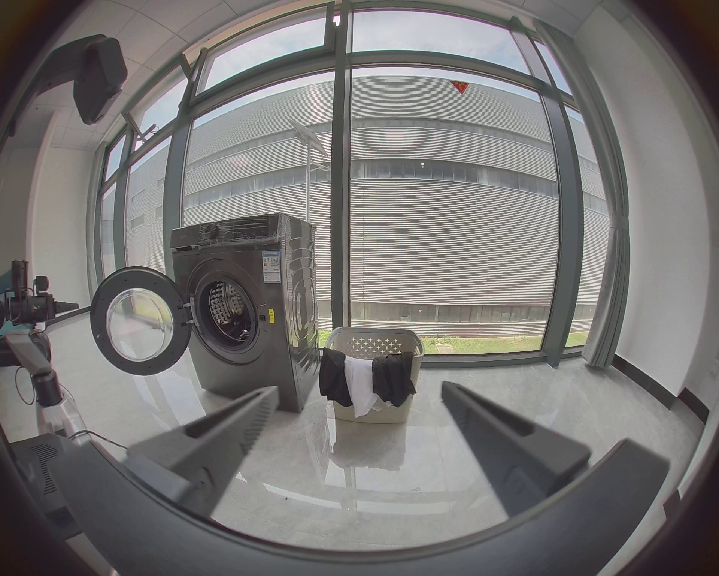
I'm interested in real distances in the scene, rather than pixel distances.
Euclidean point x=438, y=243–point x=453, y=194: 11.8 inches
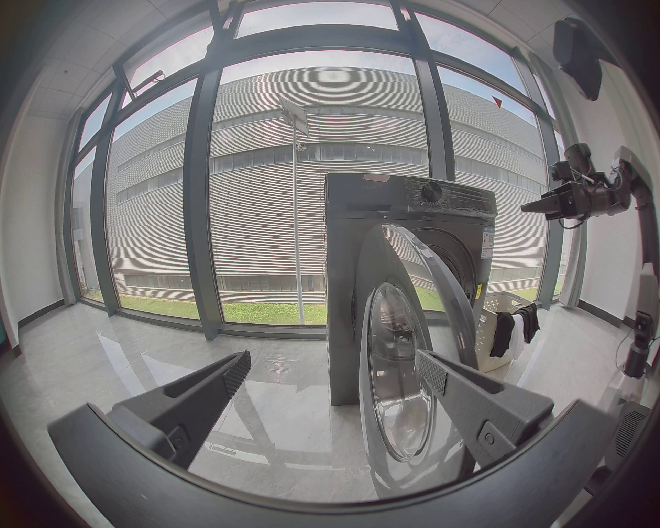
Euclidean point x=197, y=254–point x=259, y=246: 15.3 inches
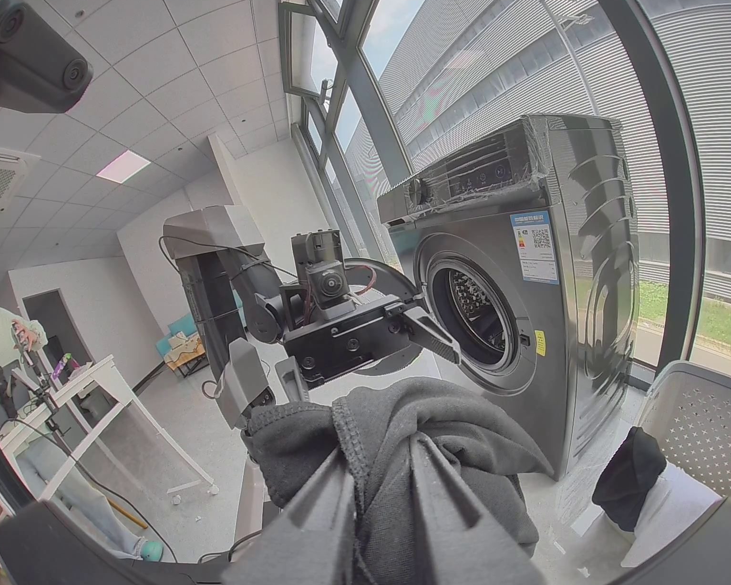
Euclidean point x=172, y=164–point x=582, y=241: 184.6 inches
